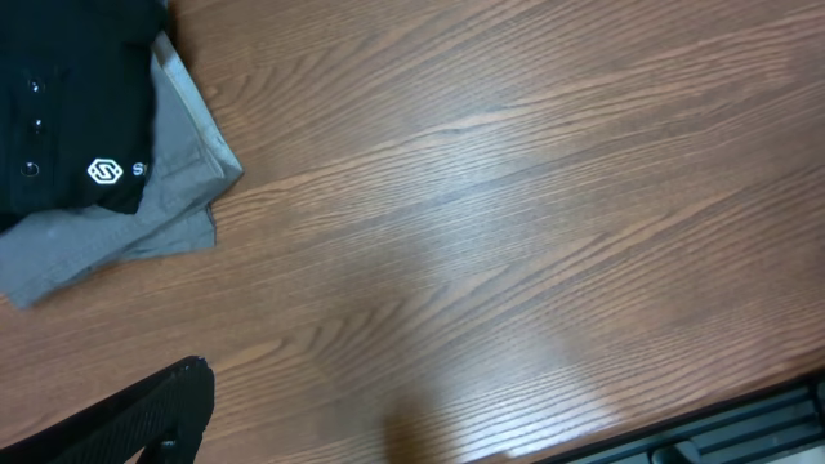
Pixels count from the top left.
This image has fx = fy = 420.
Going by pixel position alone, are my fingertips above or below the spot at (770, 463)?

Above.

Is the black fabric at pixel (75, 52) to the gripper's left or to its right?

Left.

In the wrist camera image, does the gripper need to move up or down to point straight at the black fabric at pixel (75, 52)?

Up.

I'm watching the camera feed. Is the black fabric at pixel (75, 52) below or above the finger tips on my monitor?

Above.

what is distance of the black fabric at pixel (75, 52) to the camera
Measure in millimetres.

About 351 millimeters.

